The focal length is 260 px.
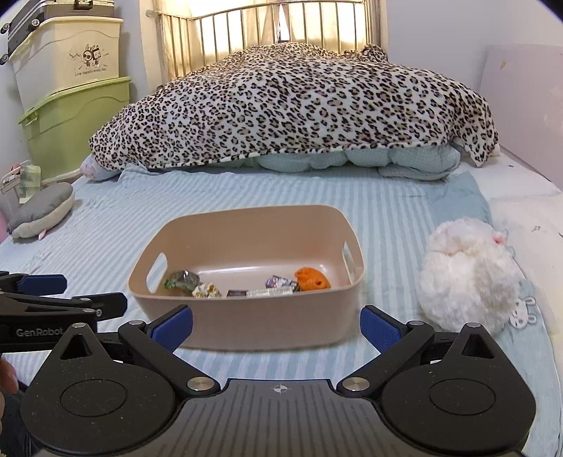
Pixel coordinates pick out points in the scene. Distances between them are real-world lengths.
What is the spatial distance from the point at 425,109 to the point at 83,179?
1441 mm

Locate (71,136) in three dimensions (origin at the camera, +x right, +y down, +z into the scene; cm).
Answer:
(-105.6, -55.9, 93.4)

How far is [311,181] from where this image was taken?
768 millimetres

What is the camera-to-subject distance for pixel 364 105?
0.649 m

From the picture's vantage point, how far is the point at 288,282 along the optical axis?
16.38 inches

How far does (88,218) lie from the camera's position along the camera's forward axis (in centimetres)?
68.0

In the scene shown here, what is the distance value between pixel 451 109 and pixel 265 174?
633mm

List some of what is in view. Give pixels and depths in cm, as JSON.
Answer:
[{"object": "loose white plush toy", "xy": [468, 274], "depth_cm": 30.2}, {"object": "pink bin", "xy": [246, 316], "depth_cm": 28.3}]

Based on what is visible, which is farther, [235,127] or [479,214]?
[235,127]

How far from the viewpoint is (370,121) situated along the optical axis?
666 millimetres

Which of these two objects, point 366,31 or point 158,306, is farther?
point 366,31

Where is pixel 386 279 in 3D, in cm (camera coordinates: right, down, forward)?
(18.3, 5.6, 42.5)

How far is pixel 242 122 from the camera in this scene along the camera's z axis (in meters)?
0.759

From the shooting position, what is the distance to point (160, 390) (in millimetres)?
51

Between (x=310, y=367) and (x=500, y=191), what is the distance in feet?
2.354

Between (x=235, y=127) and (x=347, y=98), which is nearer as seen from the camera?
(x=347, y=98)

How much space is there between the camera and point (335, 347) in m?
0.337

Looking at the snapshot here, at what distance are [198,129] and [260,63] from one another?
334 millimetres
